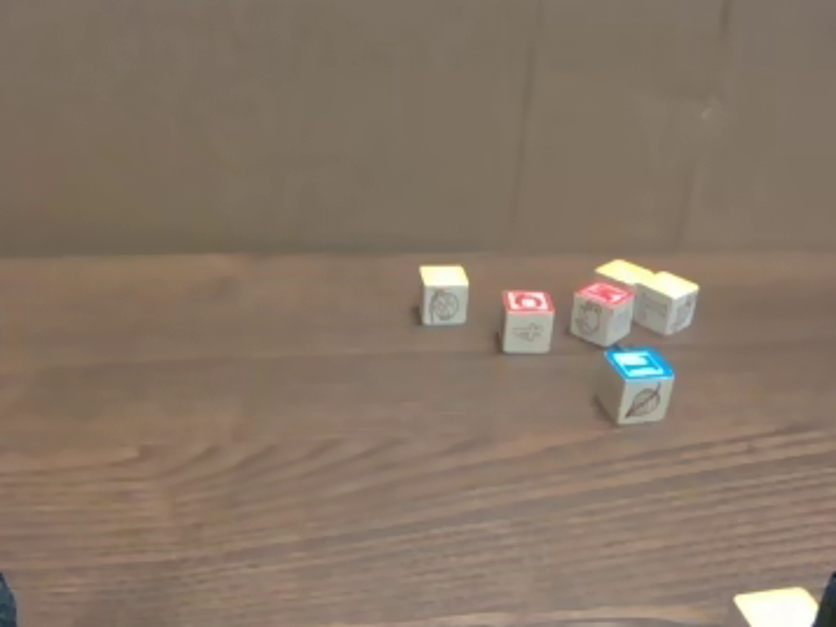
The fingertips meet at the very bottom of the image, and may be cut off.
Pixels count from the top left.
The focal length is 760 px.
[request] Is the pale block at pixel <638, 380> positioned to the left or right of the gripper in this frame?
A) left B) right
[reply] B
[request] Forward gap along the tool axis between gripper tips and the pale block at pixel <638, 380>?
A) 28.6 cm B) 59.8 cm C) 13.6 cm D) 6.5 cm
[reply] A
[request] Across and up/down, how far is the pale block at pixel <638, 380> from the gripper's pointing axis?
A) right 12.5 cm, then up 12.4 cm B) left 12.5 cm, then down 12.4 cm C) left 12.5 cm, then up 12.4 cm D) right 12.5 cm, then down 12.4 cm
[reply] D
